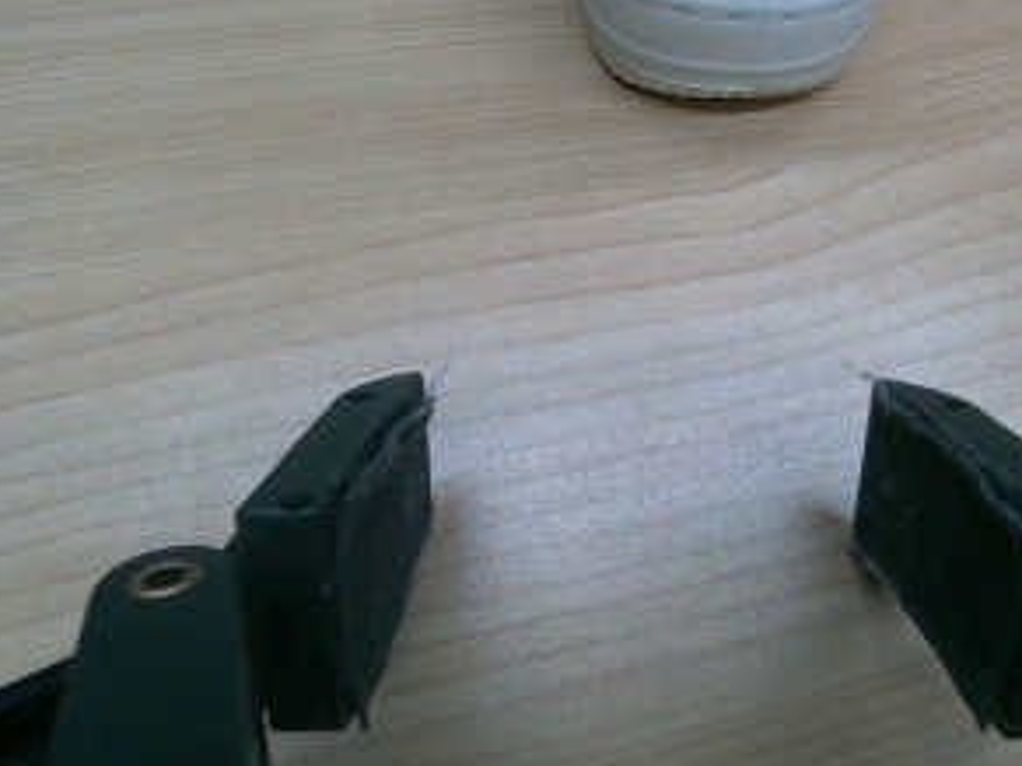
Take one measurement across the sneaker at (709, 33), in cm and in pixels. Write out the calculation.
Physical size ≈ 5.1 cm
Opposite edges: (589, 33), (862, 33)
Size in the image = 862 − 589 = 273 px
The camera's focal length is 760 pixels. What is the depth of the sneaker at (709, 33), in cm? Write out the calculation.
Distance = focal length × physical size ÷ size in the image = 760 × 5.1 ÷ 273 = 14.2 cm
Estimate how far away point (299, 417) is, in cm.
11.5
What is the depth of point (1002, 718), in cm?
6.8
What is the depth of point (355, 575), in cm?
6.9
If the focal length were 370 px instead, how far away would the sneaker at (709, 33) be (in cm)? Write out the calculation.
Distance = focal length × physical size ÷ size in the image = 370 × 5.1 ÷ 273 = 6.9 cm
